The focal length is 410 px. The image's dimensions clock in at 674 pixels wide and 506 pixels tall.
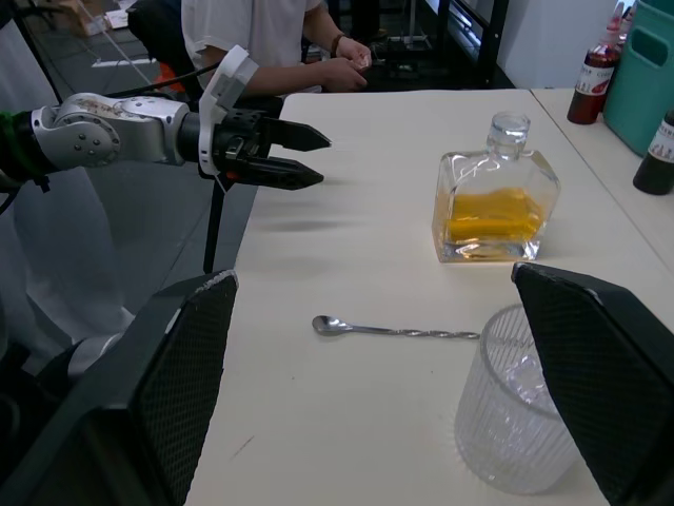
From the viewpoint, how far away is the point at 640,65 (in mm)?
477

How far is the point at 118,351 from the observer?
63 millimetres

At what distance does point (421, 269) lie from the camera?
379mm

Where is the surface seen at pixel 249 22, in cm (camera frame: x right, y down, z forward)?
(-19.8, -49.2, 90.0)

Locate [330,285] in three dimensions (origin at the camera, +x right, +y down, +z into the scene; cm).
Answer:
(-0.8, 3.3, 36.5)

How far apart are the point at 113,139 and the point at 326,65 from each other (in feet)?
2.322

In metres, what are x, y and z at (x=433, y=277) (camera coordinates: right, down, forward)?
(0.084, 0.027, 0.371)

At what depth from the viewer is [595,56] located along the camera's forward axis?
525 mm

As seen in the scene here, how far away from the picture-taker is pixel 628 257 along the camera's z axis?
14.94 inches

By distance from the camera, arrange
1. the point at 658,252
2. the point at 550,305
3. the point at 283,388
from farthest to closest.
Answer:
1. the point at 658,252
2. the point at 283,388
3. the point at 550,305

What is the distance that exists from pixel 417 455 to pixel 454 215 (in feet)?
0.629

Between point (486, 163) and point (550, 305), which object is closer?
point (550, 305)

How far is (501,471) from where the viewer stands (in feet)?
0.776

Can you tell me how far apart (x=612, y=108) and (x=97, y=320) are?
113.0 centimetres

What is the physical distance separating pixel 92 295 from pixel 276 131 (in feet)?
2.665

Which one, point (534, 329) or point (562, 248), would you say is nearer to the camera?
point (534, 329)

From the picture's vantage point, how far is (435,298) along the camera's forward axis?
35.2 centimetres

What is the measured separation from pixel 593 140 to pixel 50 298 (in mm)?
1053

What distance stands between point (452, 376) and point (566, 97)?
0.542 meters

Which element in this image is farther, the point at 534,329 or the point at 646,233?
the point at 646,233

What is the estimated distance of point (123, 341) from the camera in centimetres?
6.5

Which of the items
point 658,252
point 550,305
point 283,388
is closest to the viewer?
point 550,305

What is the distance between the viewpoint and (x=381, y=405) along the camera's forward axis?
28.2 centimetres
